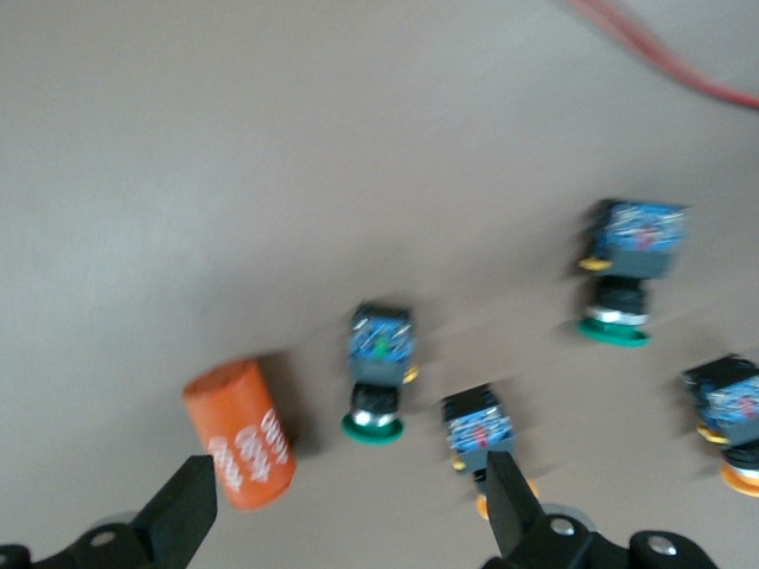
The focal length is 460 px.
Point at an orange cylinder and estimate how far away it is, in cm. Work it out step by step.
Position in the image: (228, 402)
Edge pixels: (215, 369), (269, 503)
Size in pixels = sqrt((269 - 215)^2 + (503 - 369)^2) = 144 px
Actual size ≈ 8.8 cm
Distance from the camera = focal length * actual size / size in pixels = 460 * 8.8 / 144 = 28.1 cm
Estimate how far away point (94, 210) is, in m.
0.268
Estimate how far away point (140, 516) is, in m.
0.115
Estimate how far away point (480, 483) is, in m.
0.289
